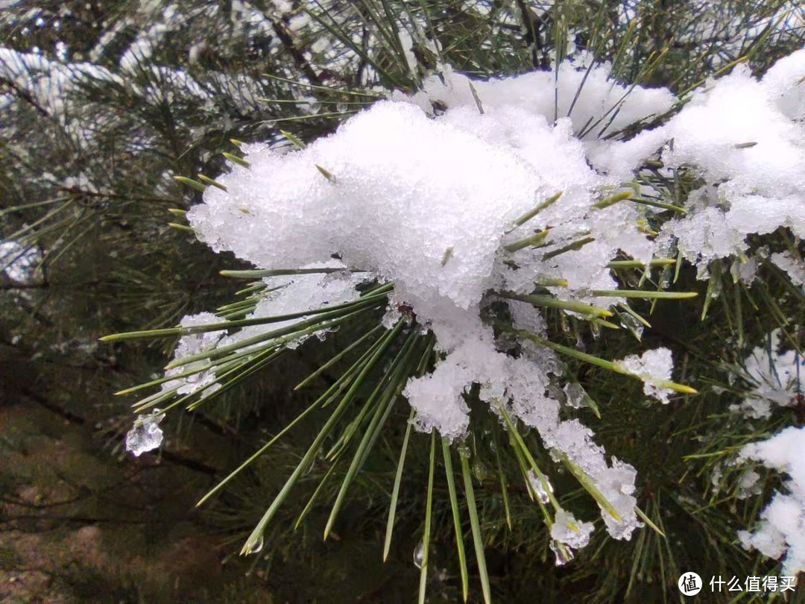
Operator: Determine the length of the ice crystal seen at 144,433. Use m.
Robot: 0.014
